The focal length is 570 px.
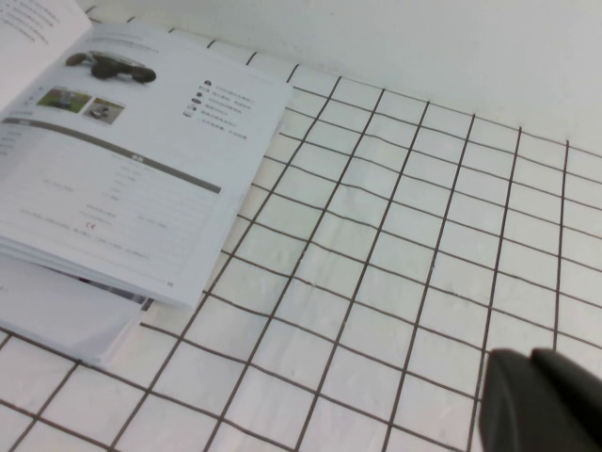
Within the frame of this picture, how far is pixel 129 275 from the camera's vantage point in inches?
15.08

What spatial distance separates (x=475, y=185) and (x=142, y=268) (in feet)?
1.02

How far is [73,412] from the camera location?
334mm

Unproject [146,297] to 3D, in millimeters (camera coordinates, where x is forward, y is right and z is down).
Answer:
(385, -103, 40)

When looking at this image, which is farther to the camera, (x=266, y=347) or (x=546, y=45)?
(x=546, y=45)

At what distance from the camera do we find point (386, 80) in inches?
23.88

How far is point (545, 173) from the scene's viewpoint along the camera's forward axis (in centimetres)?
55.1

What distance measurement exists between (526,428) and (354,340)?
30.9 cm

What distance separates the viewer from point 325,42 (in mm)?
598

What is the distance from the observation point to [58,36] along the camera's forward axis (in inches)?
21.95

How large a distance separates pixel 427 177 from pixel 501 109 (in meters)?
0.14

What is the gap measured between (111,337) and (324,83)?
0.36 m

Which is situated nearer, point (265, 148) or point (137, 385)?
point (137, 385)

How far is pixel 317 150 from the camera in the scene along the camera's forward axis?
529mm

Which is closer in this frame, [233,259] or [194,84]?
[233,259]

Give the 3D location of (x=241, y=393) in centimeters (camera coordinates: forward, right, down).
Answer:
(35.6, -3.6, 9.6)

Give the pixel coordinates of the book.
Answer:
(114,160)

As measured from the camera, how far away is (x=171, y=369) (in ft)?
1.18
